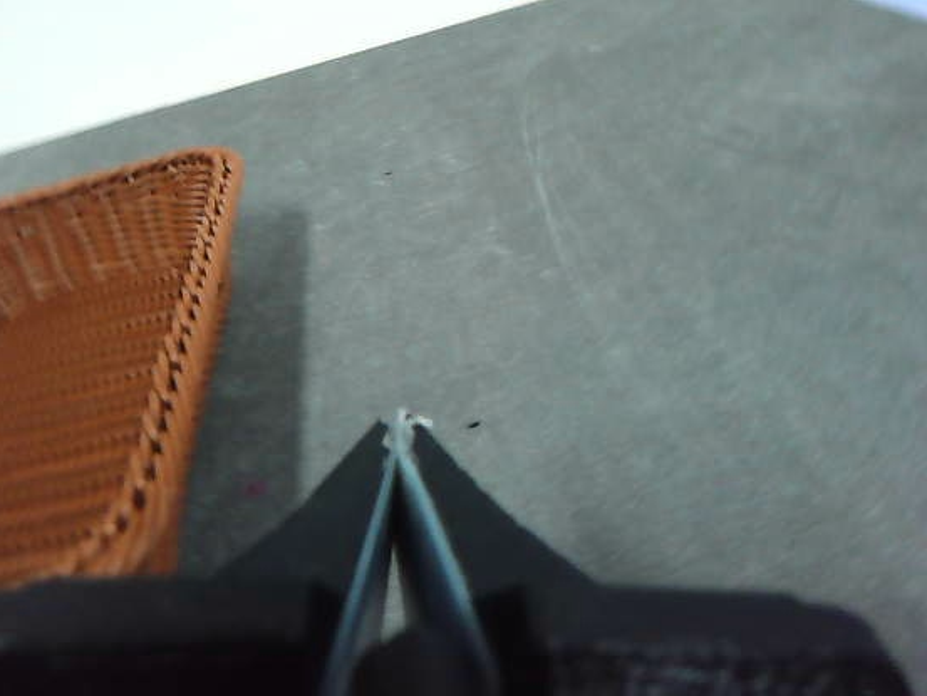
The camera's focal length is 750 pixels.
> Find: distance between gripper tips and the basket @ <25, 346>. Round it. Tell me briefly.
Something like 33 centimeters.
